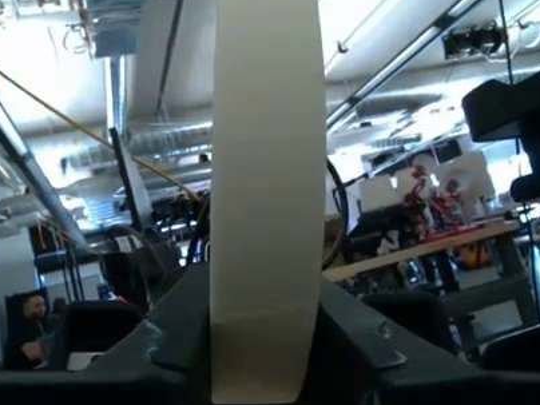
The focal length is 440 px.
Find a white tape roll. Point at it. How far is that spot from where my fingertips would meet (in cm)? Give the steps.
Where the fingertips would meet: pixel (252, 280), depth: about 10.9 cm
White tape roll: pixel (267, 185), depth: about 7.2 cm
Ahead = object depth - fingertip depth = 7.2 - 10.9 = -3.7 cm
Right of the fingertips: about -0.1 cm
Down from the fingertips: about -2.2 cm
Distance = sqrt(ahead^2 + right^2 + down^2) = sqrt((-3.7)^2 + (-0.1)^2 + (-2.2)^2) = 4.3 cm
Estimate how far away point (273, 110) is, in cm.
7.2
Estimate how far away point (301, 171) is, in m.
0.072
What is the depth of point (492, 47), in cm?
464.2
